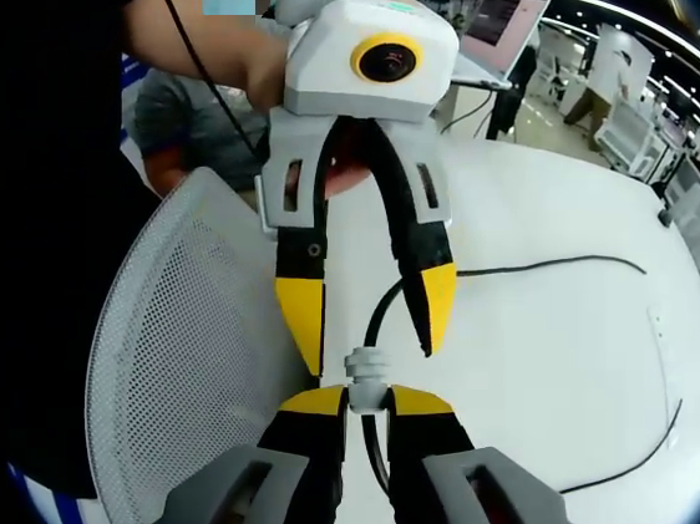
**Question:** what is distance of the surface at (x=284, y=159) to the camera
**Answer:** 0.12 meters

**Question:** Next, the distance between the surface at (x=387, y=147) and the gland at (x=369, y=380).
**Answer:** 0.12 meters

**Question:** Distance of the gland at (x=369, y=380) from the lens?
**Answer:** 0.11 meters

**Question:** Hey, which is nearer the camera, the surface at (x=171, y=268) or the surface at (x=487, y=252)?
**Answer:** the surface at (x=171, y=268)

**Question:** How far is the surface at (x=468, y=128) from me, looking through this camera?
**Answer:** 1.62 meters

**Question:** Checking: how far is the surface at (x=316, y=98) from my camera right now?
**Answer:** 0.10 meters

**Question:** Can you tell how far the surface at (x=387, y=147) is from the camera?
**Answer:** 0.13 meters

